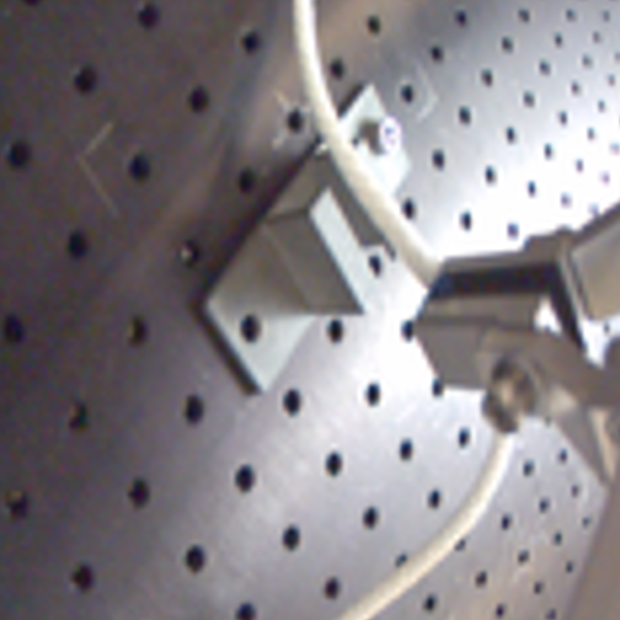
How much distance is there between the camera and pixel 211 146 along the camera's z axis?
161 mm

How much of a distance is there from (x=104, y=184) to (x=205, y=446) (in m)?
0.063

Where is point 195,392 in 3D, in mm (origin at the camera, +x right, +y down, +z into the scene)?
(-33, 18, 158)

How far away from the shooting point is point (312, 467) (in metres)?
0.182

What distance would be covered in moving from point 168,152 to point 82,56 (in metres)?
0.032

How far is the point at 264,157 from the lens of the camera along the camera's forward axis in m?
0.172

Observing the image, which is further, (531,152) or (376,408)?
(531,152)

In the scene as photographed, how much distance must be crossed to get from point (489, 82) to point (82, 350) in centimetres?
19.6

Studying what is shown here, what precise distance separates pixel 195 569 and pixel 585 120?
0.274 meters

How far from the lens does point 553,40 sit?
276 mm

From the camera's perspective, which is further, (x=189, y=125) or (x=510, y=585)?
(x=510, y=585)

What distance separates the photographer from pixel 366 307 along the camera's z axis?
16.0 centimetres

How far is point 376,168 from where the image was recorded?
192 mm

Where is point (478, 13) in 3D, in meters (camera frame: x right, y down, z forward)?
(0.076, -0.102, 0.236)

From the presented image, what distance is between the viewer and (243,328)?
0.171 metres

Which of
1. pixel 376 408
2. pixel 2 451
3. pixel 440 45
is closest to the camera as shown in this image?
pixel 2 451

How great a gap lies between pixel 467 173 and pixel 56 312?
16.7 cm

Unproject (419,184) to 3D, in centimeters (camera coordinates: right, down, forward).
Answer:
(4.2, -3.6, 21.2)

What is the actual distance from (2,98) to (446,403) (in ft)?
0.582

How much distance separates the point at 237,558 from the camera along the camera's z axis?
0.166 m

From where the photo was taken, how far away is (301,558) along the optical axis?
0.180 m

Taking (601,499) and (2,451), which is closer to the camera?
(2,451)

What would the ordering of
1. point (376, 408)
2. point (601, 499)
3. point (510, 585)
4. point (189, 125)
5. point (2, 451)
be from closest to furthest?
point (2, 451) → point (189, 125) → point (376, 408) → point (510, 585) → point (601, 499)
